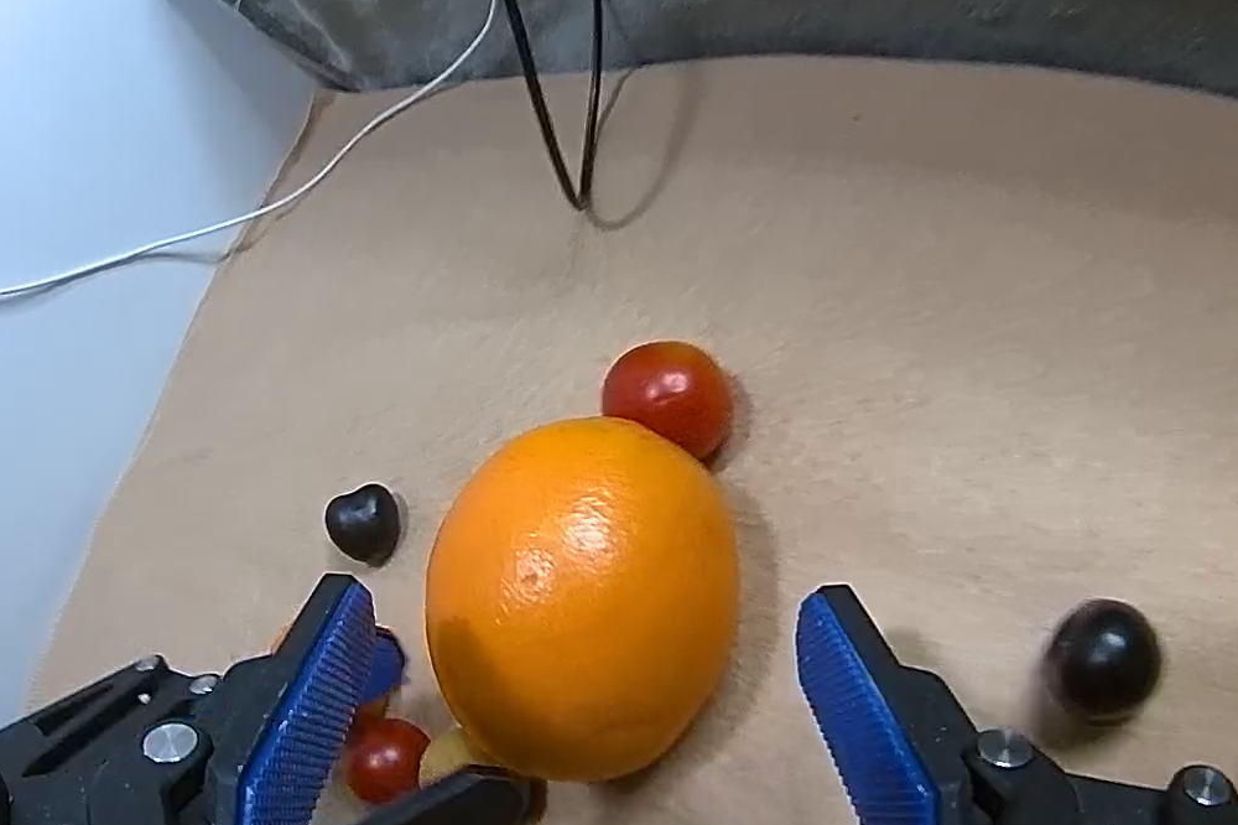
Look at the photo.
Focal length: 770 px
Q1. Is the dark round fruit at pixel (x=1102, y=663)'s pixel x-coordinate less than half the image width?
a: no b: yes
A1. a: no

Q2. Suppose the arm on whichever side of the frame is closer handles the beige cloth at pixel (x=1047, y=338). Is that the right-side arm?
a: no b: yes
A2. b: yes

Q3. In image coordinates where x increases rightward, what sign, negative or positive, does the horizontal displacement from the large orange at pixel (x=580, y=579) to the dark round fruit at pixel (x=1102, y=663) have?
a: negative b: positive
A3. b: positive

